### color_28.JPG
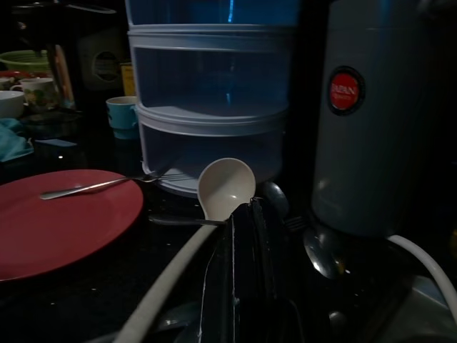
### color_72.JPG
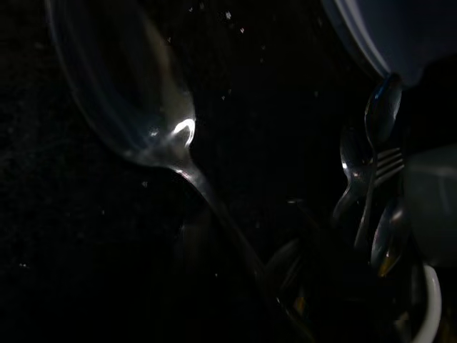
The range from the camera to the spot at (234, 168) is 13.5 centimetres.
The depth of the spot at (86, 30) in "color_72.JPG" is 8.2 centimetres.
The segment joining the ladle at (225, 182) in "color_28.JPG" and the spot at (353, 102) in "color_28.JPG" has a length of 15.2 centimetres.
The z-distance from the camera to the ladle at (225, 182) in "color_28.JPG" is 32.1 centimetres.
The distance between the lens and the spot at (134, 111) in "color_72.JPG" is 9.1 centimetres.
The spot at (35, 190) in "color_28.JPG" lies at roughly 40.1 centimetres from the camera.
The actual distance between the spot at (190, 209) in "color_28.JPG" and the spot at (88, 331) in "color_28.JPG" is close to 18.6 centimetres.
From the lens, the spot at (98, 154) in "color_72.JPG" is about 9.7 centimetres away.
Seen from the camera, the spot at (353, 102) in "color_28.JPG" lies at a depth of 27.1 centimetres.
